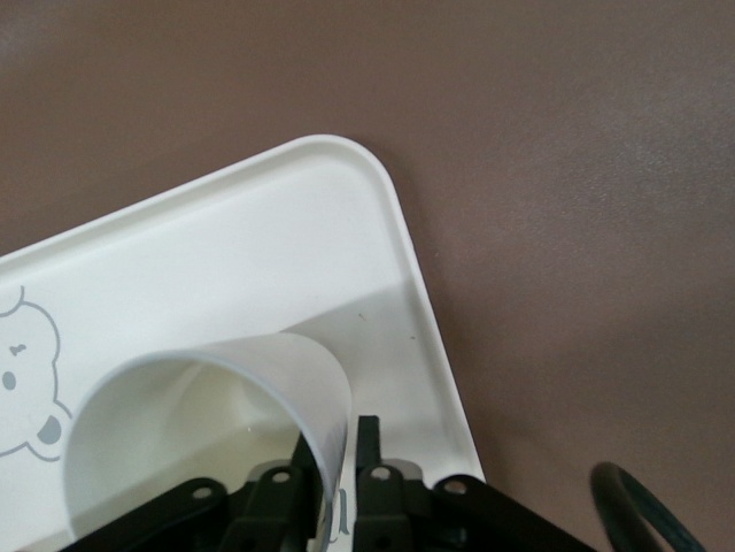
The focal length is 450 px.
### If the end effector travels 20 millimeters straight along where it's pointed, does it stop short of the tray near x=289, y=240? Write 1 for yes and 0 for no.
1

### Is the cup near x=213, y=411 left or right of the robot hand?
left

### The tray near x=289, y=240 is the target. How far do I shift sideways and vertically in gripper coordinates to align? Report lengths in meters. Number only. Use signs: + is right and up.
[-0.025, 0.072]

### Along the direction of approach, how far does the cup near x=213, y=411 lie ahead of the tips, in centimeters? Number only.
2.4

